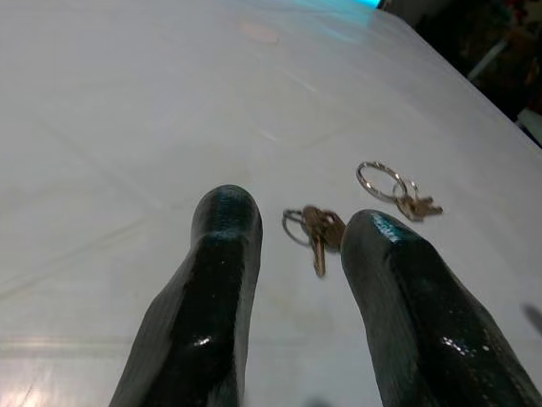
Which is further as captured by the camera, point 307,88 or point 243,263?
point 307,88

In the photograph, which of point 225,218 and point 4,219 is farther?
point 4,219

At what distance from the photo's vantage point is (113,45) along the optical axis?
0.322 metres

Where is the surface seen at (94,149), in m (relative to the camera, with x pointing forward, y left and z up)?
(0.229, 0.102, 0.032)

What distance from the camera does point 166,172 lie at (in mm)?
232

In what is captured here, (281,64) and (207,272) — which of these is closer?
(207,272)

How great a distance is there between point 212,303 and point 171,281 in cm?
1.3

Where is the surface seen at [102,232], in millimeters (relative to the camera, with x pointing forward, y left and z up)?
(190, 81, -14)

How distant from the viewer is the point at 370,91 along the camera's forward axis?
0.417 meters

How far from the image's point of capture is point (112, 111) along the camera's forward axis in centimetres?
25.8

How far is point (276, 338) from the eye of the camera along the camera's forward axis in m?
0.179

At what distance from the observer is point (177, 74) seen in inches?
12.55

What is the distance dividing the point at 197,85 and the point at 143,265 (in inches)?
7.13

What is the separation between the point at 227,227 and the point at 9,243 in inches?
5.48

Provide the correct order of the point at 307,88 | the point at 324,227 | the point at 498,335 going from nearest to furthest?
the point at 498,335 → the point at 324,227 → the point at 307,88

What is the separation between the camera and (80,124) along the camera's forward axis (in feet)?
0.786

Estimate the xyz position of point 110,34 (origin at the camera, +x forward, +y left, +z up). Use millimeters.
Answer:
(334, 137, 144)

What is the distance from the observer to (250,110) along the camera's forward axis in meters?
0.313

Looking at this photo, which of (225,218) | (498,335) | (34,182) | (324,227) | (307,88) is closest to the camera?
(498,335)

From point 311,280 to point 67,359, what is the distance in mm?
116

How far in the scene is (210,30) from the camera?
405 mm

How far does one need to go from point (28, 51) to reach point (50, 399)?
9.59 inches

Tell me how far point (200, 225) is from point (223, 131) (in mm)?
203
